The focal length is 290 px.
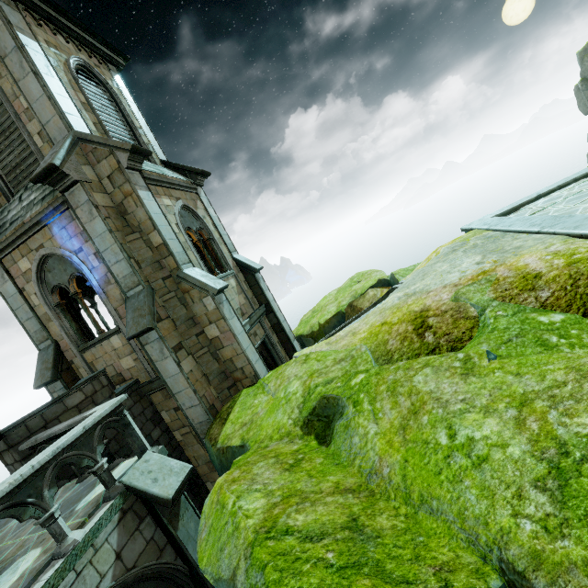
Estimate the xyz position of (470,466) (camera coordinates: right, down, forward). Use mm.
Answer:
(1670, 1626, 2775)

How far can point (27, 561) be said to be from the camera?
428 centimetres

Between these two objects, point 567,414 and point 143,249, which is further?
point 143,249

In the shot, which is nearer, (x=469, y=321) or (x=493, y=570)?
(x=493, y=570)

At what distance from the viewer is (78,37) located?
1084cm

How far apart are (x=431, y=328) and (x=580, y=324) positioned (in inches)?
74.0

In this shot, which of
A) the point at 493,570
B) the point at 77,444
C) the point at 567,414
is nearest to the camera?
the point at 493,570

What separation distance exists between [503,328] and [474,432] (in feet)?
6.50

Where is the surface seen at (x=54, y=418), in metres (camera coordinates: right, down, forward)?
(-5.72, 2.97, 7.02)

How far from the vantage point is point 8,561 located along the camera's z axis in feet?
14.9

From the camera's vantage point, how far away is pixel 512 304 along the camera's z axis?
4.58 meters

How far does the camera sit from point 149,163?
11625 mm

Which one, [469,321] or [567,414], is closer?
[567,414]

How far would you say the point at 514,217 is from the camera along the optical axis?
8148mm

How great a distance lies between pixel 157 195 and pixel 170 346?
5.11 m

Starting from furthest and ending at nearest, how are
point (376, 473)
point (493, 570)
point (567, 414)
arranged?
point (376, 473) → point (567, 414) → point (493, 570)

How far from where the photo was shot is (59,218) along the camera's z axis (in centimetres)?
866

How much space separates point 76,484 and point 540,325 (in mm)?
8921

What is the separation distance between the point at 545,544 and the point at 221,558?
3279 millimetres

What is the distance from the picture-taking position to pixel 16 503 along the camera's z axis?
12.7ft

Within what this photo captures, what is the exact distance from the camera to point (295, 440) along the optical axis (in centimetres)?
539

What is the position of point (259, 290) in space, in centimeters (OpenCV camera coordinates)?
(-155, -15, 1326)

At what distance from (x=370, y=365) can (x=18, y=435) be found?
24.9ft
